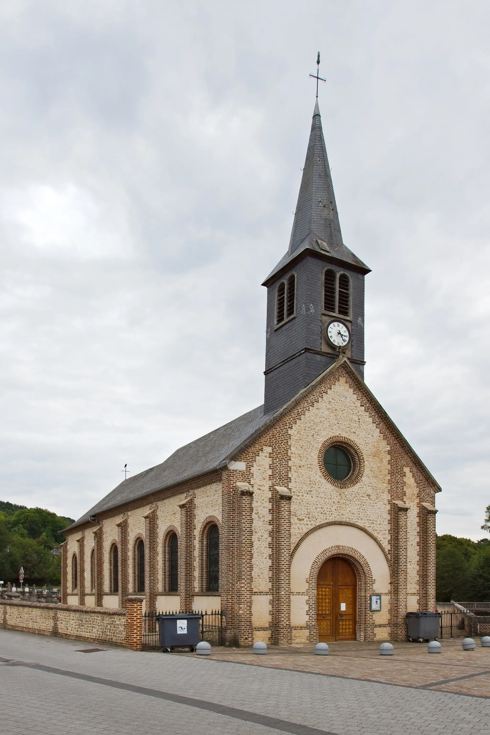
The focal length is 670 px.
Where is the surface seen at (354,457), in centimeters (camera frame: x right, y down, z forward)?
(390, 318, 2366)

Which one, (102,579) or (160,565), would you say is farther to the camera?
(102,579)

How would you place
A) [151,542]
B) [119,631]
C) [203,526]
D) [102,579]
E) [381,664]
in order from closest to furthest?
[381,664], [119,631], [203,526], [151,542], [102,579]

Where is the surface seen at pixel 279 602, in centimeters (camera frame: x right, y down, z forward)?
(107, 724, 2058)

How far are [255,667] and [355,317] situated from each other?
47.8ft

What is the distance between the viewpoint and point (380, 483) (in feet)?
78.5

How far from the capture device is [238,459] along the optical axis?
20906 millimetres

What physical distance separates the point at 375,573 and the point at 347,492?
298 cm

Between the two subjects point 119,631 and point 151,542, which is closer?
point 119,631

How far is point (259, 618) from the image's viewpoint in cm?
2030

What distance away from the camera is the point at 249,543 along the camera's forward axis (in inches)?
808

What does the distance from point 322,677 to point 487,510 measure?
34.6 meters

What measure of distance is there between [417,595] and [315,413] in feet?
25.3

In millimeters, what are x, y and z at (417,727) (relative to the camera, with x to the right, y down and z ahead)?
(2206, 4598, 8531)

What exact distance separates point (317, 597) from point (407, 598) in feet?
12.3

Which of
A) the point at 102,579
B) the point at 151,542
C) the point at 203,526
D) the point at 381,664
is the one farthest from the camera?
the point at 102,579

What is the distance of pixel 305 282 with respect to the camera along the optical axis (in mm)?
25000

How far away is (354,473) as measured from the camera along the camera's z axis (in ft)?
77.2

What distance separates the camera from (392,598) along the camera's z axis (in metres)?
23.3

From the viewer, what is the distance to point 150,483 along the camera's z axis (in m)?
32.1

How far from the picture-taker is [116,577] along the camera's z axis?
109 feet

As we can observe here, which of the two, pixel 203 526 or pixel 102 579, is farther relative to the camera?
pixel 102 579

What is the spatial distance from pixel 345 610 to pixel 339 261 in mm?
12742
